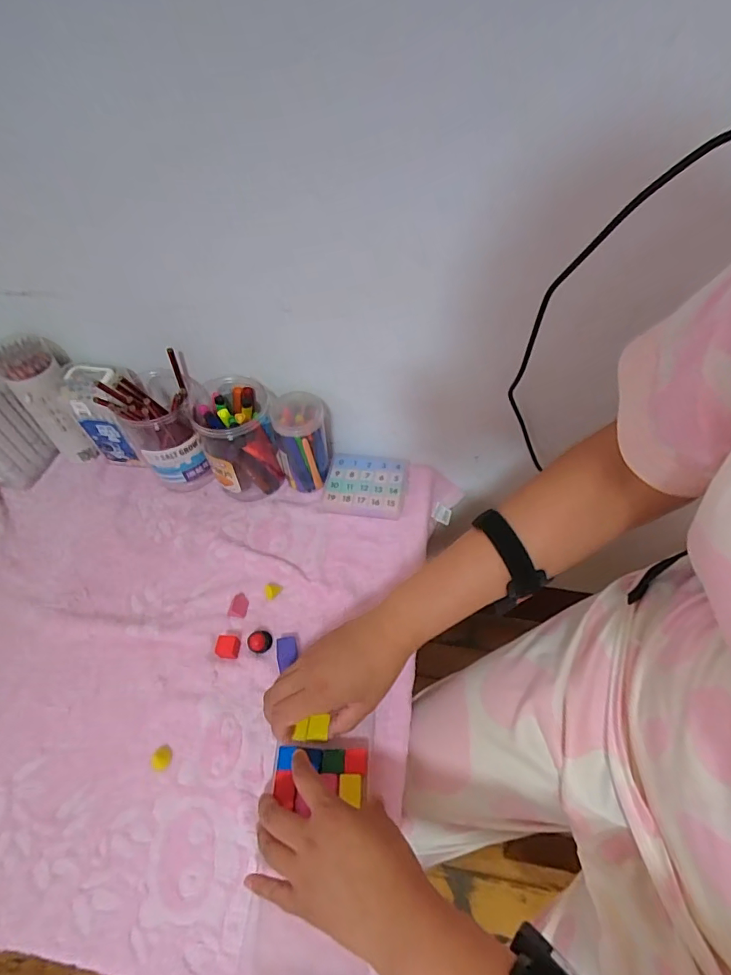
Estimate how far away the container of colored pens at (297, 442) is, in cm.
62.7
